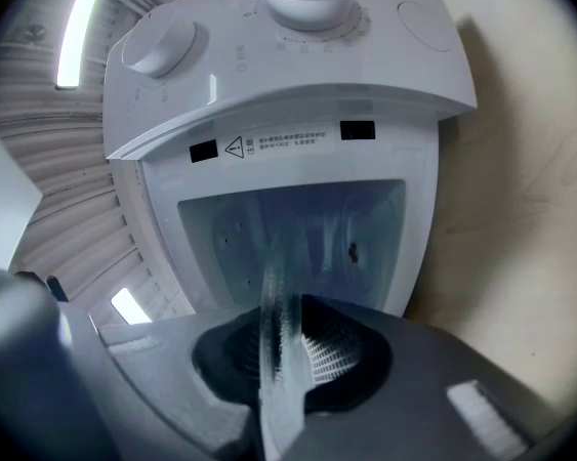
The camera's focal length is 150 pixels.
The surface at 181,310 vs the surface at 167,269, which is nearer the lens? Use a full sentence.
For the surface at 181,310 versus the surface at 167,269, closer to the camera is the surface at 167,269.
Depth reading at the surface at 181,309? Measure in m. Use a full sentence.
The estimated depth of the surface at 181,309 from the camera is 1.91 meters.
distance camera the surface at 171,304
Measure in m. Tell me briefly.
The surface at 171,304 is at a depth of 1.88 meters.
